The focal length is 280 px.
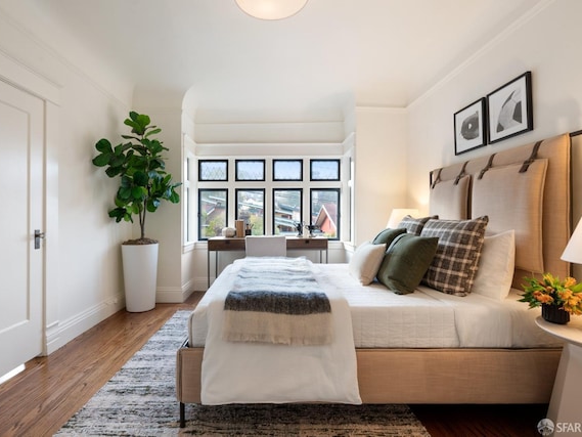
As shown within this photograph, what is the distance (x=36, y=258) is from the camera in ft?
7.00

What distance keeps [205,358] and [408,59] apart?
131 inches

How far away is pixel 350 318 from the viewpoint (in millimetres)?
1533

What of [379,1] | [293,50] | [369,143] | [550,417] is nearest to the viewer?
[550,417]

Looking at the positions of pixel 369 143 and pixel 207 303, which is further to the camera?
pixel 369 143

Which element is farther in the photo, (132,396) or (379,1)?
(379,1)

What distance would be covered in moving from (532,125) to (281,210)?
3261 millimetres

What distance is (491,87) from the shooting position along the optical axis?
7.82ft

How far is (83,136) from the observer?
270 centimetres

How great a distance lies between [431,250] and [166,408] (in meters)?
1.91

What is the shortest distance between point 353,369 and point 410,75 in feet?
10.6

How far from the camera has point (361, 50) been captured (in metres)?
2.87

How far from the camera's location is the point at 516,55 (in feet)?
7.01

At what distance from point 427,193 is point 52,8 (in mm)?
3864

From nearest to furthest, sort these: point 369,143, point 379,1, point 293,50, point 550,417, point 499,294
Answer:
1. point 550,417
2. point 499,294
3. point 379,1
4. point 293,50
5. point 369,143

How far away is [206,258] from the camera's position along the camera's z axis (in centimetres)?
436

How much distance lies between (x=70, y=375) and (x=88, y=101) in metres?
2.47

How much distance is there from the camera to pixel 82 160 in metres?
2.69

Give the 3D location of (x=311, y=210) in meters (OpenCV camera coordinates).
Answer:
(0.32, -0.13, 4.67)

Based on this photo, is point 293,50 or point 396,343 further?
point 293,50

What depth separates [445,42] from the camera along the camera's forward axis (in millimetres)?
2690

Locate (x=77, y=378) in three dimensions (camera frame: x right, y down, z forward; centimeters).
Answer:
(-150, 112, 193)

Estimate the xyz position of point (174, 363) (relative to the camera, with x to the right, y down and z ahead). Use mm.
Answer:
(-900, 1116, 2142)
